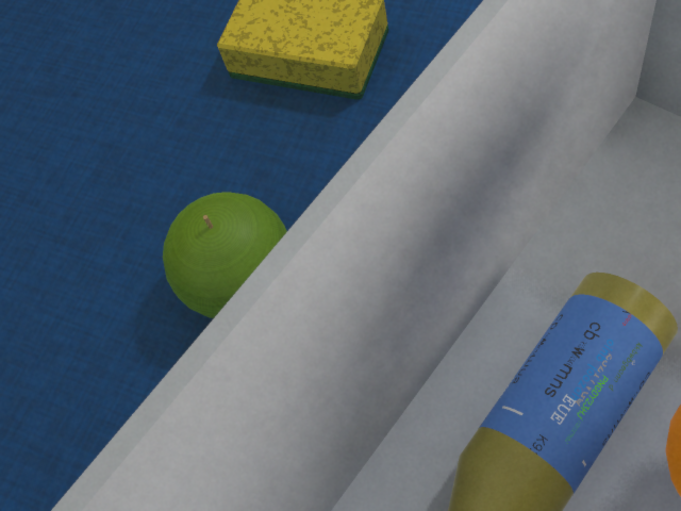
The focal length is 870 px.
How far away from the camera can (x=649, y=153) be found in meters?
0.521

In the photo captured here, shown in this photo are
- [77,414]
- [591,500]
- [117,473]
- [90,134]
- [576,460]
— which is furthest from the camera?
[90,134]

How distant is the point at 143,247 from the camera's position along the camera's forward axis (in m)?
0.551

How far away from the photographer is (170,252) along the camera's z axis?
0.477 metres

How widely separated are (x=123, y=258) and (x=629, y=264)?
30.5cm

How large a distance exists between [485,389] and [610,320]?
82mm

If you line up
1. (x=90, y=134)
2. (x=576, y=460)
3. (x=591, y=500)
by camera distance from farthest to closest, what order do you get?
1. (x=90, y=134)
2. (x=591, y=500)
3. (x=576, y=460)

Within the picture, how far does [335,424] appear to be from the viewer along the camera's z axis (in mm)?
389

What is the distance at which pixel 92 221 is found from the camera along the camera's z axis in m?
0.567

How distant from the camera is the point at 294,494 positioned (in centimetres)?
39.1

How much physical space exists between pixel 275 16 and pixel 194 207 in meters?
0.168

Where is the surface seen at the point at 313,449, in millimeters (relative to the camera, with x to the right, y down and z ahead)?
(-12, 85, 382)

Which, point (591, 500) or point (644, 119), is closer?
point (591, 500)

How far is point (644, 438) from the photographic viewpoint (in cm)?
44.4

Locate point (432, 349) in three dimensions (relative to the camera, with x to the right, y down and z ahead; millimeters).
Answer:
(48, 49, 455)

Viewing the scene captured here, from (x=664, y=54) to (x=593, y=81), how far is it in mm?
77

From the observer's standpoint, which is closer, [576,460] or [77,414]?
[576,460]

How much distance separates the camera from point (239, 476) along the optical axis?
1.080 feet

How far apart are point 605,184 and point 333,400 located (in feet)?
0.785

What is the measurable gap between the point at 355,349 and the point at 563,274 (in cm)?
18.0

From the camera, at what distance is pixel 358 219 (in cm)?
30.0

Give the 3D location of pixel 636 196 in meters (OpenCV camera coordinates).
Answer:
(0.173, -0.034, 0.509)
